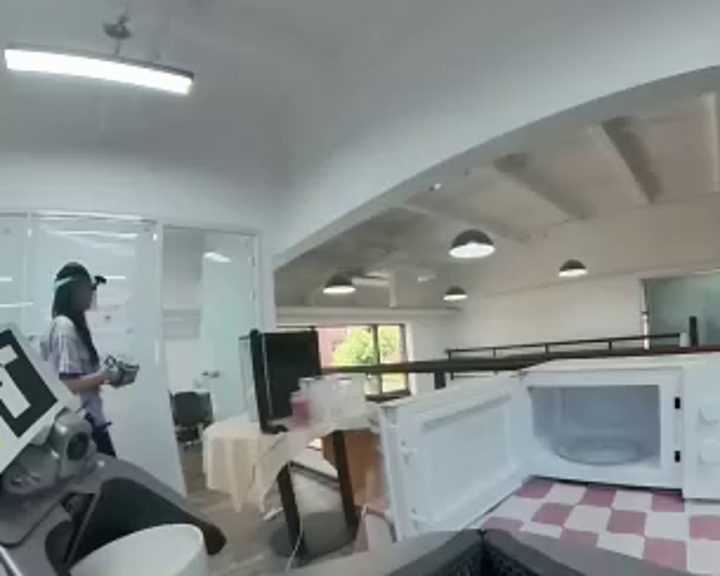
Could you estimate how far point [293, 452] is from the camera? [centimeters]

157.9 cm

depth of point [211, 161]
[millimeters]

3432 mm

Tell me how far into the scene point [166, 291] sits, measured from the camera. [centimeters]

320.0 cm

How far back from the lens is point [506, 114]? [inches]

66.9 in

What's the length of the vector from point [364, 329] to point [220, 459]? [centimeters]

408.8 cm

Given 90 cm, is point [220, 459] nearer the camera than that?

no

